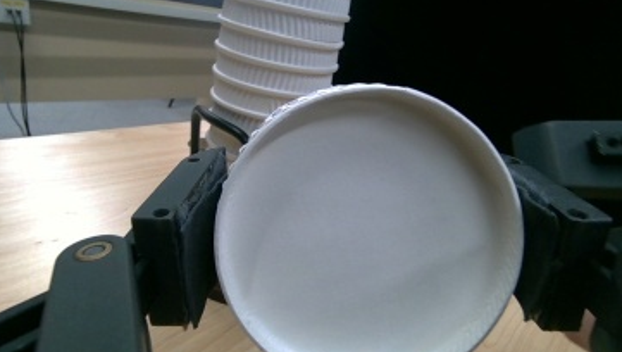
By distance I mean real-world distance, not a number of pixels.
Going straight from point <219, 114> to point <224, 326> covers 139 millimetres.
Depth-wise, of point <445, 157> and point <152, 49>, the nearer is point <445, 157>.
The estimated distance from point <152, 49> to point <445, 157> is 1678 millimetres.
Point <595, 285> and point <99, 335> sit about 84 millimetres from each other.
The camera sees point <219, 114> at a depth of 234 millimetres.
